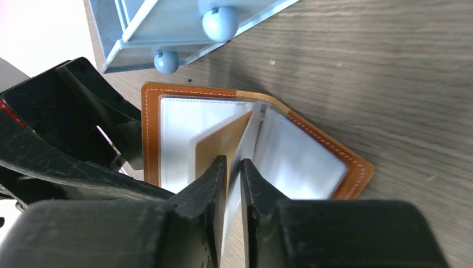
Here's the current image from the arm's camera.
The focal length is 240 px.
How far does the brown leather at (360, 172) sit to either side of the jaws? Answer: Best guess: 6.6cm to the right.
